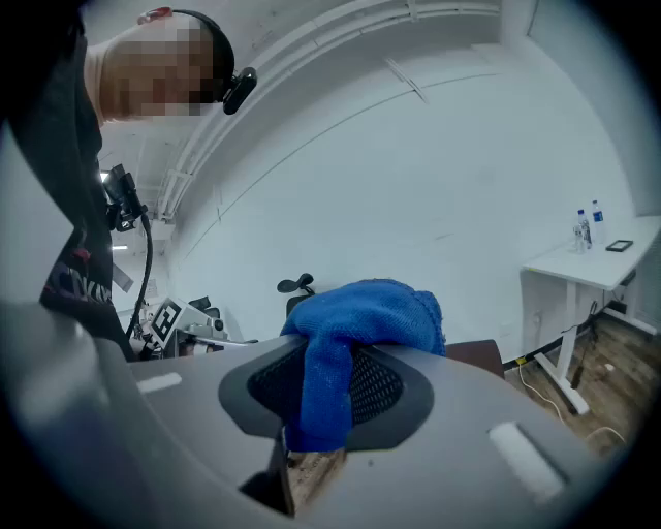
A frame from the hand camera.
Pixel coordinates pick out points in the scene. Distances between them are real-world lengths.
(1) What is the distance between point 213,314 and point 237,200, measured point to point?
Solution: about 1.45 m
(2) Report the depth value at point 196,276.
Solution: about 2.35 m
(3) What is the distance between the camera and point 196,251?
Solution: about 2.25 m
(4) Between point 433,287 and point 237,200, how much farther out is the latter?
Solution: about 0.74 m
